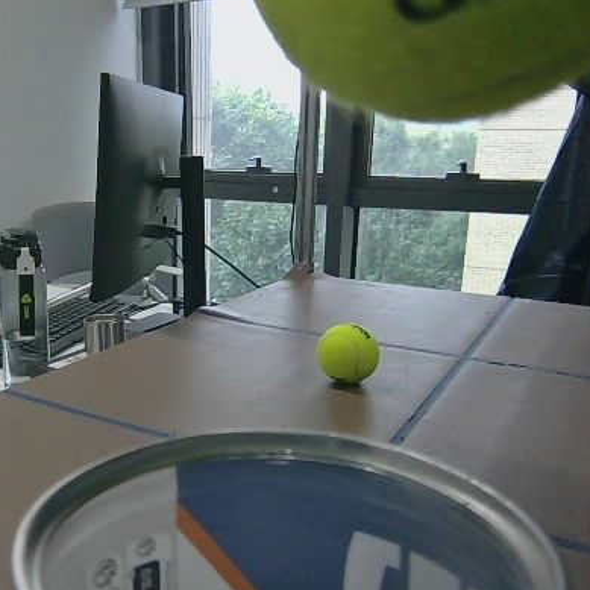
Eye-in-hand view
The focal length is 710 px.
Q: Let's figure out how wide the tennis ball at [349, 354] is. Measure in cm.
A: I'd put it at 6.5 centimeters.
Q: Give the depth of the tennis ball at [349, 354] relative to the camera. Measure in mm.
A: Roughly 759 millimeters.
